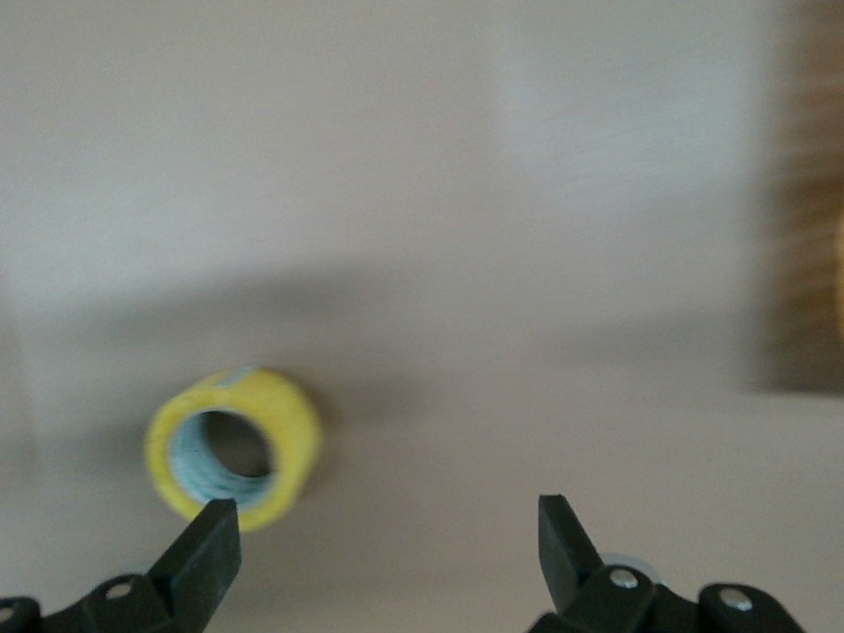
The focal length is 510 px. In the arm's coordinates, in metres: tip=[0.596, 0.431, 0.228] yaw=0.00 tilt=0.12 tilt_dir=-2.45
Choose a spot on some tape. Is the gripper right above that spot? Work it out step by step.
Tape: pixel (189, 474)
Going straight down, the gripper lands at: (434, 343)
Gap right in the picture ~ -0.157 m
Gap up in the picture ~ -0.072 m
Picture right, in the arm's axes = (cos(yaw), sin(yaw)) = (cos(0.00), sin(0.00)) = (1.000, 0.000)
Picture up, in the arm's axes = (-sin(yaw), cos(yaw)) = (0.000, 1.000)
Move = gap right * picture right + gap up * picture up = -0.157 * (1.000, 0.000) + (-0.072) * (0.000, 1.000) = (-0.157, -0.072) m
Goal = tip + move = (0.596, 0.431) + (-0.157, -0.072) = (0.439, 0.359) m
Distance to move = sqrt((-0.157)**2 + (-0.072)**2) = 0.173 m
Lined up (within 0.02 m)? 0.173 >= 0.02, so no
